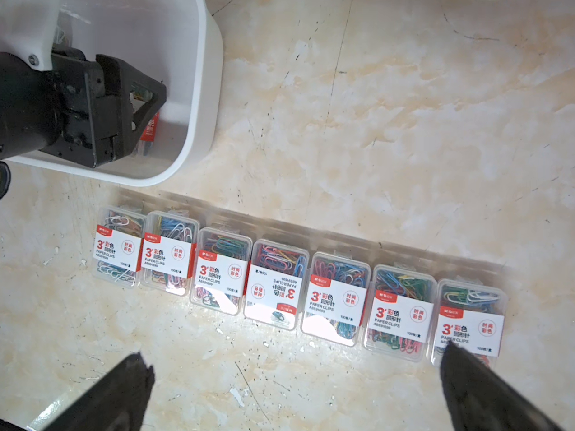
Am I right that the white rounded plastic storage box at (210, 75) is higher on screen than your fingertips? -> Yes.
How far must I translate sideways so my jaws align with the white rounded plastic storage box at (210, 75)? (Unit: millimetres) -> Should be 71 millimetres left.
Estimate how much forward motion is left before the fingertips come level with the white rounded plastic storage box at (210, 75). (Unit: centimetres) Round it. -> I'd say 20 centimetres.
